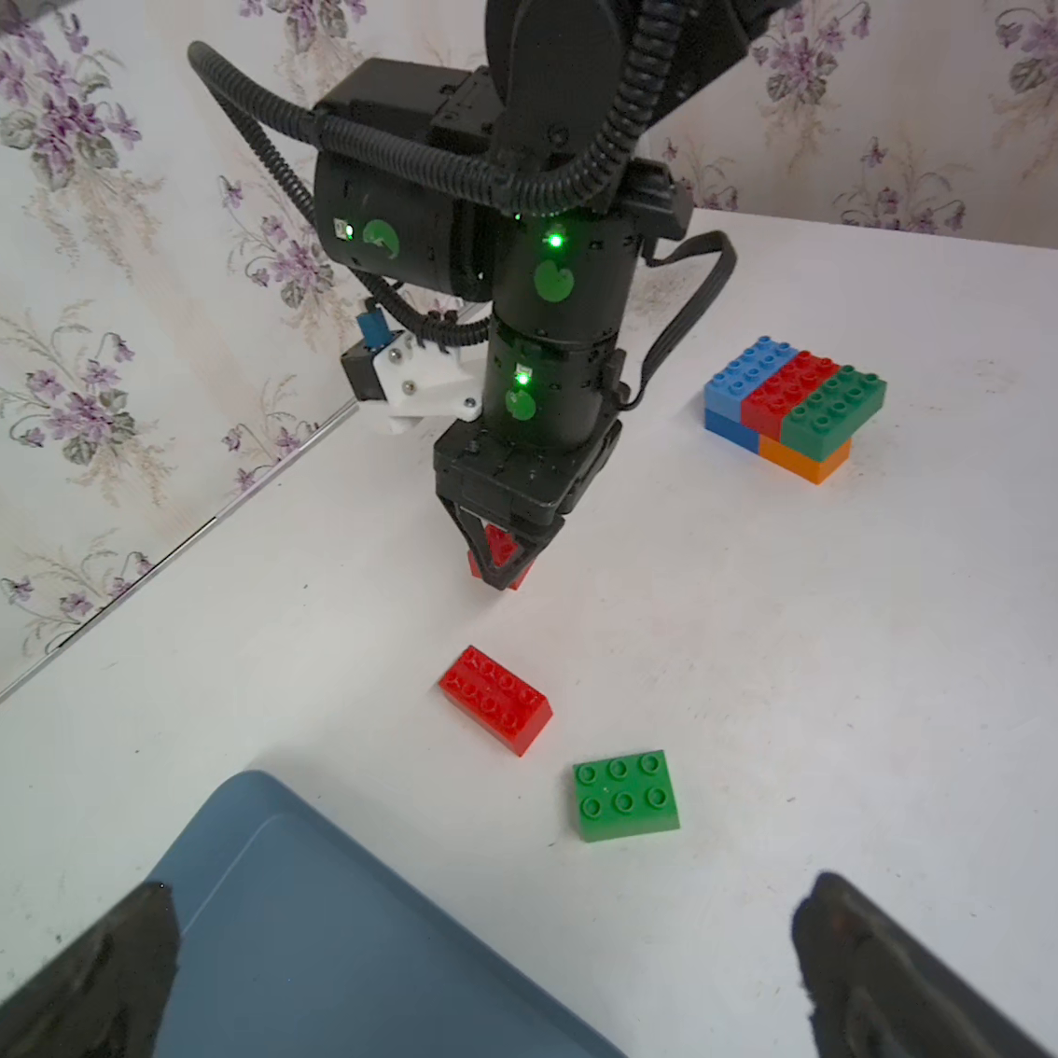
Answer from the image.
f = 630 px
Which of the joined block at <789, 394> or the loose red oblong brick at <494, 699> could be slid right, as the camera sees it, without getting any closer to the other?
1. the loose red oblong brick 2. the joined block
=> 2
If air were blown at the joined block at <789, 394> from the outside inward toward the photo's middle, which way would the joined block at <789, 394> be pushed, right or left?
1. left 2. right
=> 1
